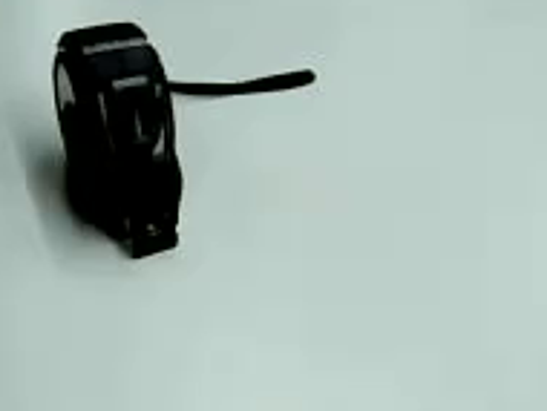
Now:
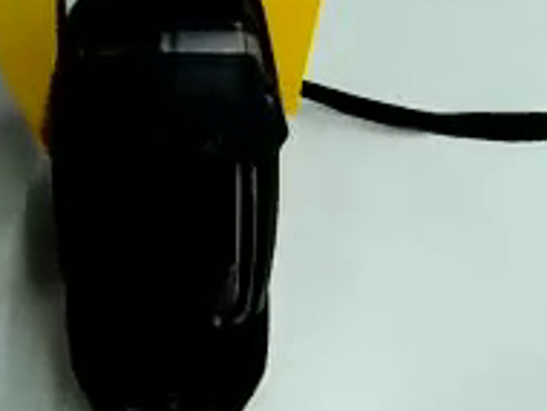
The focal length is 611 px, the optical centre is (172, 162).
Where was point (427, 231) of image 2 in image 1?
[246, 135]
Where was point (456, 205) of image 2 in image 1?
[259, 121]
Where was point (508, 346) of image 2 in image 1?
[306, 174]
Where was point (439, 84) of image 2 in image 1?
[236, 67]
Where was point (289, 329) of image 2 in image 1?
[188, 188]
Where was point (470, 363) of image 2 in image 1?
[288, 184]
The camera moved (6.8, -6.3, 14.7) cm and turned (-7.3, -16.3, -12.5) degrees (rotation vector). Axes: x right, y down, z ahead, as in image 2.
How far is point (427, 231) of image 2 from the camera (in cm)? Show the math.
In image 1: (246, 135)
Lens distortion: too large to triangulate
Depth by eye ≈ 19.0 cm
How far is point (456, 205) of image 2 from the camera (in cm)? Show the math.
In image 1: (259, 121)
Lens distortion: too large to triangulate
Depth by eye ≈ 19.7 cm
